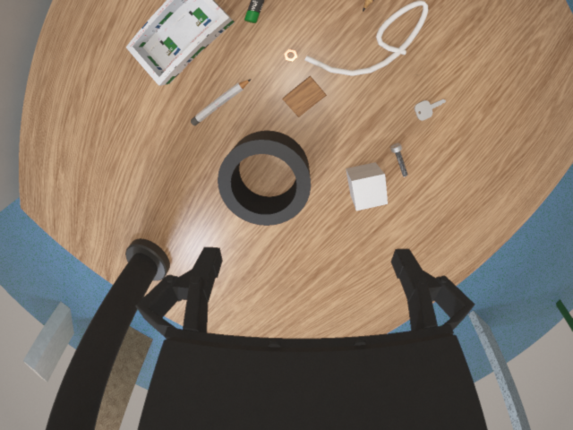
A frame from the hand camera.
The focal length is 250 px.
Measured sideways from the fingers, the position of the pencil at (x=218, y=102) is 9.7 cm left.
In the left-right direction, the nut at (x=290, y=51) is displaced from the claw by 1.3 cm left.
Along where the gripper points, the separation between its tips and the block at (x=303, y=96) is 17.1 cm.
